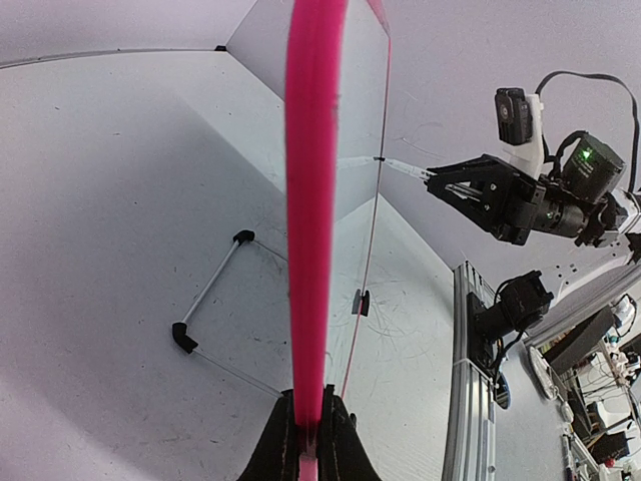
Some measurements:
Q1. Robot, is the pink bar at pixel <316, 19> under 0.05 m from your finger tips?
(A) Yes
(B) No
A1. (B) No

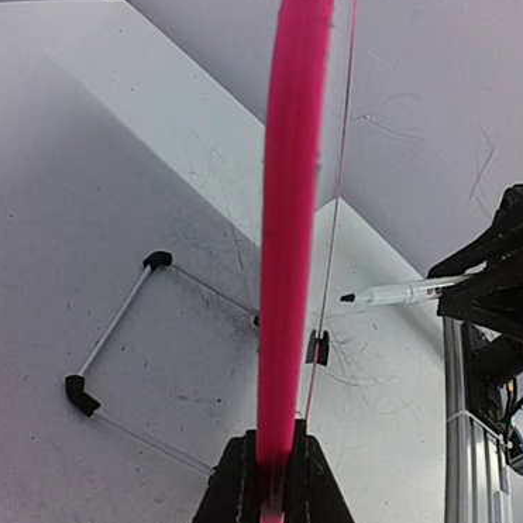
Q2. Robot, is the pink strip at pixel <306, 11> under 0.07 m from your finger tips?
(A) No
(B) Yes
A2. (A) No

